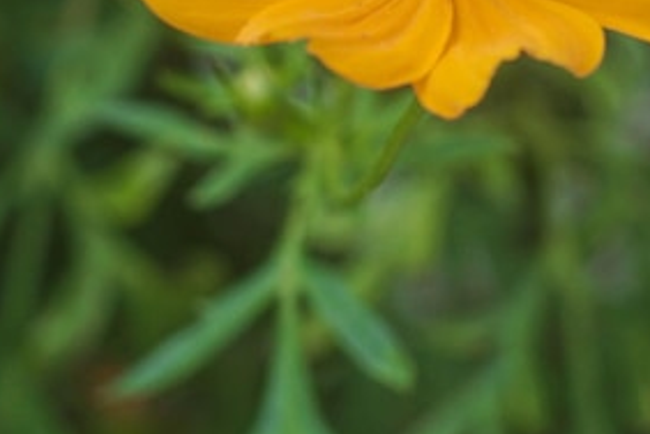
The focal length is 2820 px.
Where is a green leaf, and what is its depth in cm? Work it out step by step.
Position in the image: (199, 338)
Endpoints: (111, 395), (275, 275)
Apparent size = √((275 − 111)² + (395 − 275)²) = 203 px
Real size ≈ 1.8 cm
Distance = focal length × real size ÷ apparent size = 2820 × 1.8 ÷ 203 = 25.0 cm
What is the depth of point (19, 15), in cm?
31.9
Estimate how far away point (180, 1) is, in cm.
20.8
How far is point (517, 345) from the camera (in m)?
0.29
